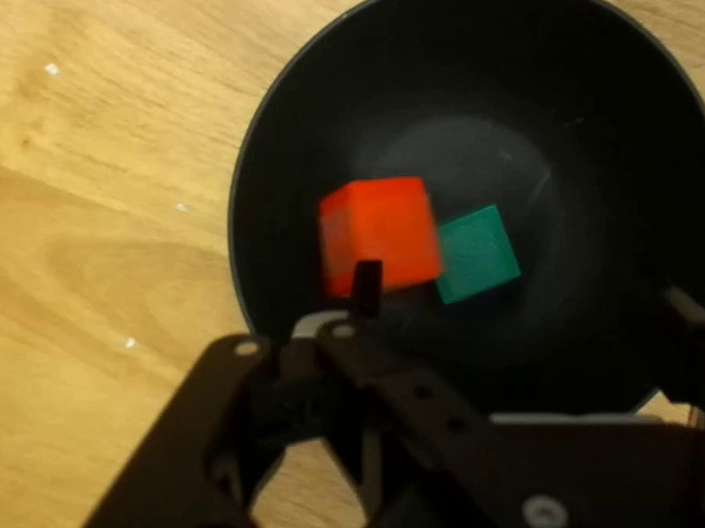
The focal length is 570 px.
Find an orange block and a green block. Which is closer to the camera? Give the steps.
Orange block: at (394, 230), depth: about 20.6 cm
Green block: at (478, 254), depth: about 24.1 cm
Comparison: 20.6 < 24.1
Closer to the camera: orange block
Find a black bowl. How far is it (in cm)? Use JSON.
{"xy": [623, 105], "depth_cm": 22.2}
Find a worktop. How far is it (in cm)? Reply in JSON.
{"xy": [50, 239], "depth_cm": 27.0}
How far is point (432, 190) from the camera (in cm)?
25.9
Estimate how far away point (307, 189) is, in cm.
23.5
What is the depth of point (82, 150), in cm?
26.5
